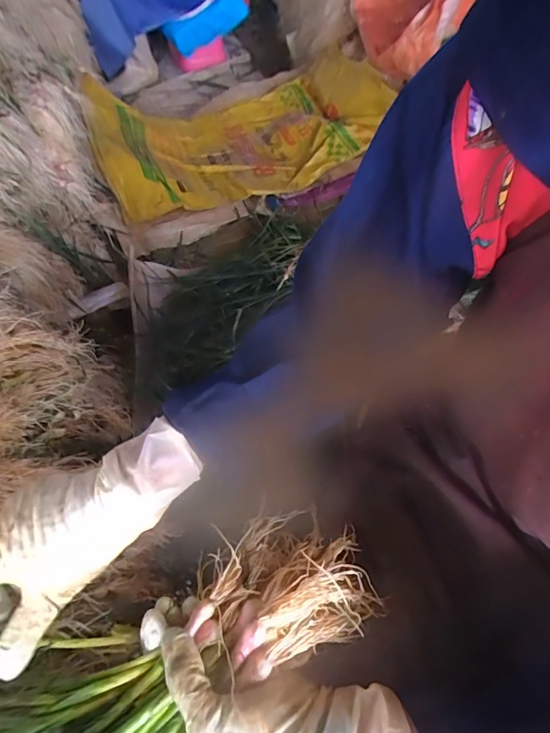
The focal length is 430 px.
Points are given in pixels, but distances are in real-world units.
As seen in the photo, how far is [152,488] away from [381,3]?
1.713 m

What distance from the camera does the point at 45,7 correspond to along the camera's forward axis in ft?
3.054

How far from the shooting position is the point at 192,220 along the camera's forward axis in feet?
3.778

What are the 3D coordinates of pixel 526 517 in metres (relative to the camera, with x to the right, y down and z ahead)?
(0.149, 0.089, 0.255)

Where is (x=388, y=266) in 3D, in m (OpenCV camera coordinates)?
(0.074, -0.065, 0.280)

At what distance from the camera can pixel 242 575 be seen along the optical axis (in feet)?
1.010

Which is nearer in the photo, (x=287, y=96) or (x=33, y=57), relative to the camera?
(x=33, y=57)

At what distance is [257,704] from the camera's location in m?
0.258

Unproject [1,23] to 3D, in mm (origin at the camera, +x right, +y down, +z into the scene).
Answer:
(-471, -592, 740)

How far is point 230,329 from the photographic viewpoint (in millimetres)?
880

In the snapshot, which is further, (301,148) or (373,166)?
(301,148)

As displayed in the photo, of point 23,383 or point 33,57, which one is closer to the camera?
point 23,383

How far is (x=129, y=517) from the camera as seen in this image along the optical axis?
0.955 feet

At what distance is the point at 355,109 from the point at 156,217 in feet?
2.291

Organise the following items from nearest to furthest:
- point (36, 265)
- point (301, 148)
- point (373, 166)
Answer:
1. point (373, 166)
2. point (36, 265)
3. point (301, 148)

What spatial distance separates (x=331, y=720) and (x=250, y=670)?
0.056 meters

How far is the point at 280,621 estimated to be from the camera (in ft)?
0.916

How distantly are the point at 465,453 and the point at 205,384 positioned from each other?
22.3 centimetres

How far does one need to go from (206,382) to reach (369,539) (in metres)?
0.194

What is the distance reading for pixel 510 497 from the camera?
266 millimetres

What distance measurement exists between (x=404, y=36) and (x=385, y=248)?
119.6 centimetres

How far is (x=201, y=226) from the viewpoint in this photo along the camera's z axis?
3.835 ft

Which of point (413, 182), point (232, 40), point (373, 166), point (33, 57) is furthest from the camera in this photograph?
point (232, 40)
